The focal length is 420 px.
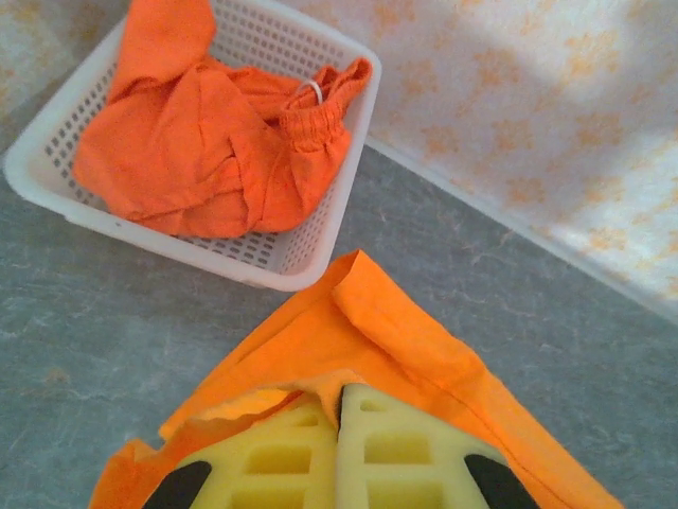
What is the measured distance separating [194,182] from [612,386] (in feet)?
1.856

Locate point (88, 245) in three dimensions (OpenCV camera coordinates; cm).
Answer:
(-24.2, -1.0, 40.8)

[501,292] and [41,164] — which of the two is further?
[501,292]

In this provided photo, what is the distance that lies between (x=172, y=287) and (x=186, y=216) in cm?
7.2

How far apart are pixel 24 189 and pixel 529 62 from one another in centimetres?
50.4

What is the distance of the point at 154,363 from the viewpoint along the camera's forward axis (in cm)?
38.0

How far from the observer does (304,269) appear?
354 millimetres

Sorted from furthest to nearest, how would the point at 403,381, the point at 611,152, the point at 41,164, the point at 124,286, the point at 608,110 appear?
the point at 611,152 → the point at 608,110 → the point at 403,381 → the point at 124,286 → the point at 41,164

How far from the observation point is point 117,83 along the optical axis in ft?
1.272

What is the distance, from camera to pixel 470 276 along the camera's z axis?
540 millimetres

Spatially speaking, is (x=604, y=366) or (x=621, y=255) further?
(x=621, y=255)

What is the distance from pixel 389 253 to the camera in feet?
1.691

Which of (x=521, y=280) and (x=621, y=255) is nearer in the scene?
(x=521, y=280)

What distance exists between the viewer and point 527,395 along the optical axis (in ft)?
1.595

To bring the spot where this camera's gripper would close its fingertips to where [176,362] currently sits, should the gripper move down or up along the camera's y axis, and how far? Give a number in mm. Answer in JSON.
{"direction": "down", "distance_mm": 64}

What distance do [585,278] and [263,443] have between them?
657 millimetres

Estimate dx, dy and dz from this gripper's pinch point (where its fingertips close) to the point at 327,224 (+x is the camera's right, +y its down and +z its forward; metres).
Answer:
(-0.007, -0.063, 0.284)

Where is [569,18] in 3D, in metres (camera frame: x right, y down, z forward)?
(0.239, -0.240, 0.418)

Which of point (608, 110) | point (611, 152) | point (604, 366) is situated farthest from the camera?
point (604, 366)

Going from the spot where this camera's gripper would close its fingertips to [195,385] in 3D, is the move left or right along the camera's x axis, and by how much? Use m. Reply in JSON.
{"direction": "left", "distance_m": 0.128}

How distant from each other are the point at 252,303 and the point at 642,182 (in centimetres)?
50.0

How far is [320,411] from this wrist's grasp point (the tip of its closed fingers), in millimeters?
14

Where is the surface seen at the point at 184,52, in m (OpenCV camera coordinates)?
(-0.153, -0.209, 0.426)

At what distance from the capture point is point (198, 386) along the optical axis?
381 mm

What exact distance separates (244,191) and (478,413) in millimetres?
328

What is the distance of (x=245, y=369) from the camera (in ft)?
1.258

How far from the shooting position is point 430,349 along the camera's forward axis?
0.431 meters
